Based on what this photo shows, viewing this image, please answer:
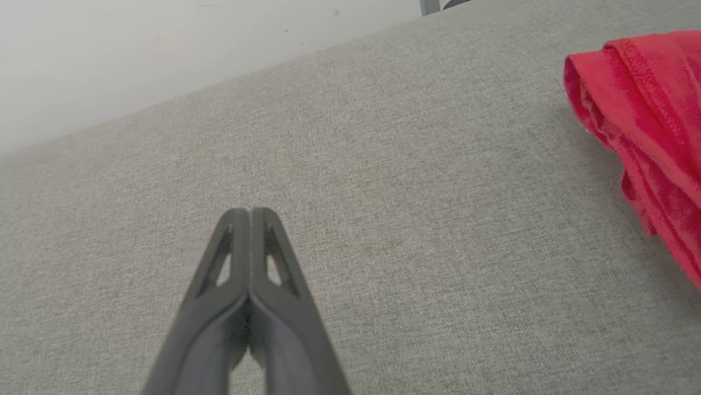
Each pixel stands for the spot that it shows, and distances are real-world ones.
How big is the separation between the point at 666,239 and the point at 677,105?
5.3cm

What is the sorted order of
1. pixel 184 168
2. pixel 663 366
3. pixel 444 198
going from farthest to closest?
pixel 184 168
pixel 444 198
pixel 663 366

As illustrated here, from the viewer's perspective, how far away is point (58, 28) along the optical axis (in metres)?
0.55

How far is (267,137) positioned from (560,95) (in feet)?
0.56

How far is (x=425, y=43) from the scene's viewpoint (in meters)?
0.38

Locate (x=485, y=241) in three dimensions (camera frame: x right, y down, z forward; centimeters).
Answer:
(5.6, 1.8, 22.7)

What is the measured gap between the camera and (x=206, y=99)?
1.316 feet

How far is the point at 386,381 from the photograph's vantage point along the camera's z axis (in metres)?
0.19

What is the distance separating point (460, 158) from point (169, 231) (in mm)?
165

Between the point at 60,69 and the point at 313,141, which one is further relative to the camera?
the point at 60,69

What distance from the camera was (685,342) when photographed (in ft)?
0.61

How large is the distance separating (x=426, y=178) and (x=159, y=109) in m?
0.27

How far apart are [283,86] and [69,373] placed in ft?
0.83

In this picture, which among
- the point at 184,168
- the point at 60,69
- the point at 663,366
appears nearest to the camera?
the point at 663,366

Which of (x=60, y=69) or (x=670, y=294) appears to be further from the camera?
(x=60, y=69)

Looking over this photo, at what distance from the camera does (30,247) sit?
29.0 cm

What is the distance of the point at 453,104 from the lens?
302mm

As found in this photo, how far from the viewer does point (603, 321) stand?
195 mm

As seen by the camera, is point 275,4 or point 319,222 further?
point 275,4

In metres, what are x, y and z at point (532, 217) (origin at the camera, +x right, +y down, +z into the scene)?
(0.077, 0.008, 0.231)

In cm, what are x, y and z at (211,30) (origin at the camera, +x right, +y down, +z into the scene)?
(-17.5, -21.5, 58.7)

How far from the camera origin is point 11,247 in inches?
11.68

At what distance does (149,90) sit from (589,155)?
546mm
